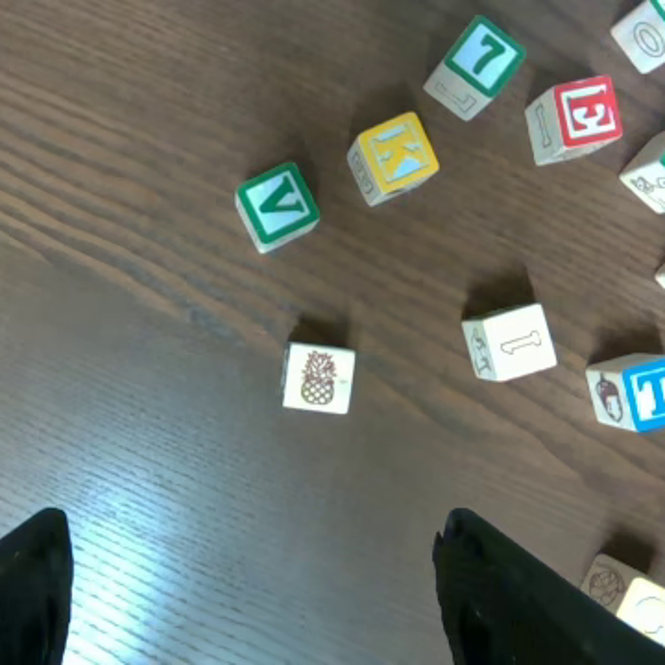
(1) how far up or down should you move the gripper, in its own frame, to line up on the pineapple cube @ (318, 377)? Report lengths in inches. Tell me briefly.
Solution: Go 2.7 inches down.
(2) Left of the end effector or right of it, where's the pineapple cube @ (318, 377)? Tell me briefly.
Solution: Right for the pineapple cube @ (318, 377).
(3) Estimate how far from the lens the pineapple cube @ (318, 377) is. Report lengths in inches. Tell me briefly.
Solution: I'd say 10.9 inches.
